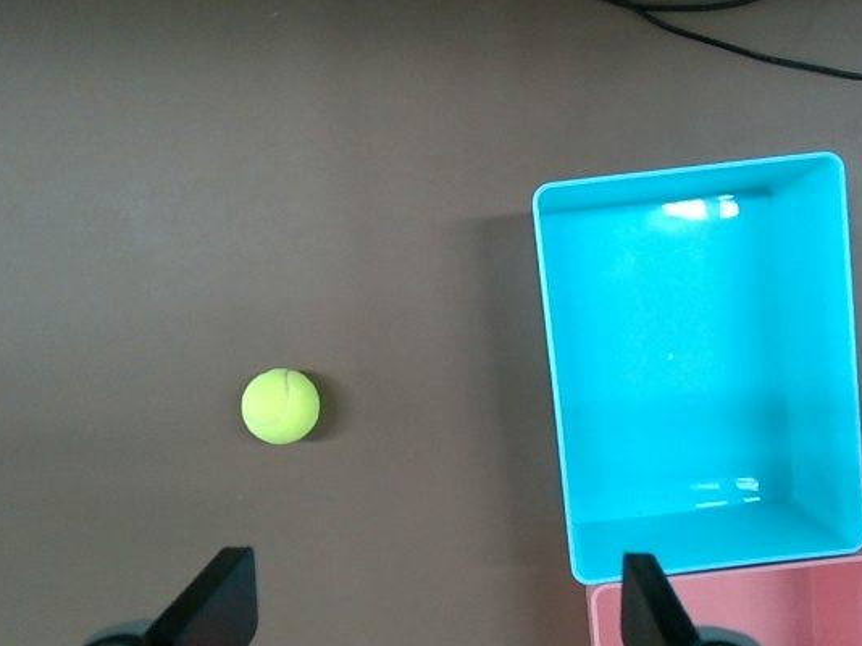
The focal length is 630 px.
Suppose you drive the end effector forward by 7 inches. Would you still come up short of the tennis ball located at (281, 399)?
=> yes
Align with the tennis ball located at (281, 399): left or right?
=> left
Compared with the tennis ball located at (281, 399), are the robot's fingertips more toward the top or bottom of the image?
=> bottom
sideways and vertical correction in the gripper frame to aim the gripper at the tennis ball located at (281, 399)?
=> left 6.4 inches, down 1.5 inches
